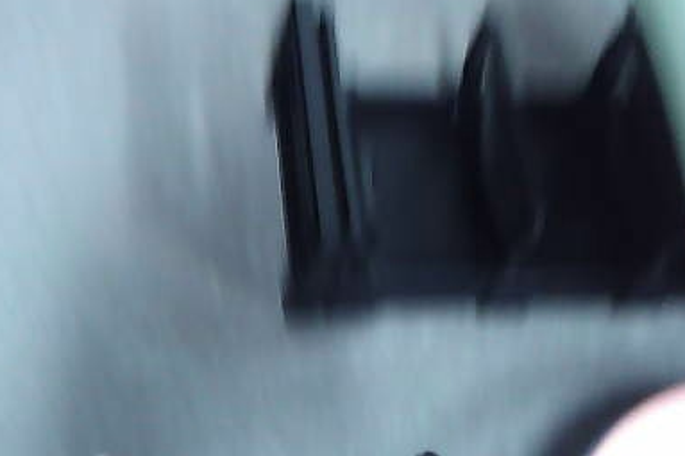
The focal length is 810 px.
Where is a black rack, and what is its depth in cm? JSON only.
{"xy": [467, 192], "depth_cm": 40.7}
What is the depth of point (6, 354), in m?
0.347
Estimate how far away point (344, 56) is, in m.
0.437
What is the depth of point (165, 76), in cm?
41.7
